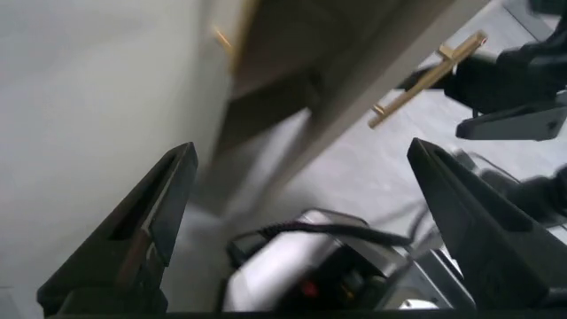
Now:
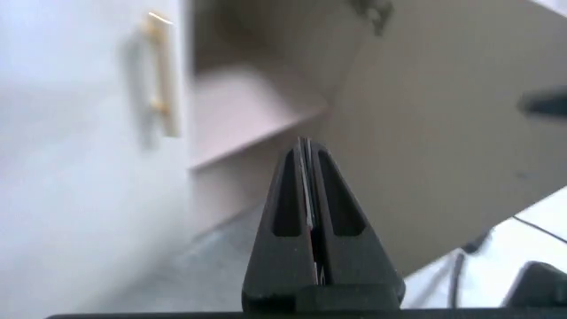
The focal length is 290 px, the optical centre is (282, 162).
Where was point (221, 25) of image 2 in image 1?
out of view
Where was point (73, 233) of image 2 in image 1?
[119, 164]
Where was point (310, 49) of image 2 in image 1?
out of view
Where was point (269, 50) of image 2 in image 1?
out of view
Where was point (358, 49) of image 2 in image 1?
out of view
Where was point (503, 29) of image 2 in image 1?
out of view
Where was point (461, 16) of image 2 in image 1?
out of view
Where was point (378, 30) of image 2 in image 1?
out of view
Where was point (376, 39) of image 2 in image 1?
out of view
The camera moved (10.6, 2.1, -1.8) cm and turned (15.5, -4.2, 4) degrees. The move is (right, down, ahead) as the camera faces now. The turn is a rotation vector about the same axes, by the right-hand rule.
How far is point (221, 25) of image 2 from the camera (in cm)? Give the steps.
Same point in image 1: out of view, so can't triangulate
Estimated depth ~ 82.5 cm
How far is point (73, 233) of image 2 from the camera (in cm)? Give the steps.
Same point in image 1: (119, 164)
Lens distortion: small
Without the rotation = (119, 164) rotated by (-15.5, 4.2, -4) degrees = (143, 254)
Disparity in x = 143 - 73 = 70 px
Pixels from centre = 143 - 282 = -139 px
Depth = (focal length * move right - pixels from centre * move ahead) / disparity = (290 * 10.6 - (-139) * (-1.8)) / 70 = (3074 - 250.2) / 70 = 2823.8 / 70 = 40.3 cm
